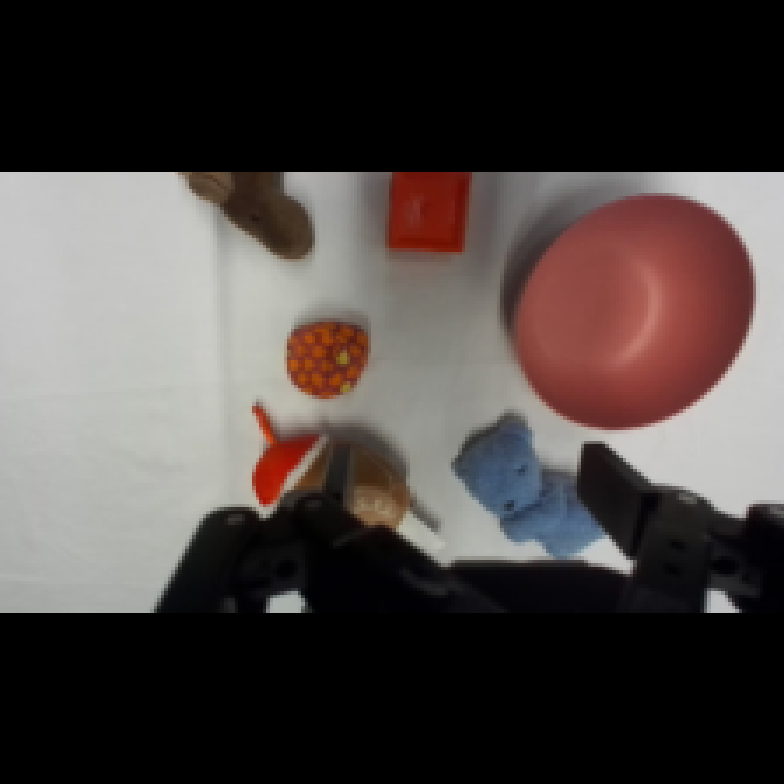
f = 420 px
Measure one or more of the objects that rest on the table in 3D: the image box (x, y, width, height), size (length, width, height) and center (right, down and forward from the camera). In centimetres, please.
1. pink bowl: [514, 196, 242, 234], [16.7, 15.3, 6.1], [18.6, -5.8, 34.4] cm
2. blue teddy bear: [455, 420, 151, 140], [13.8, 7.4, 5.3], [12.5, 9.4, 39.4] cm

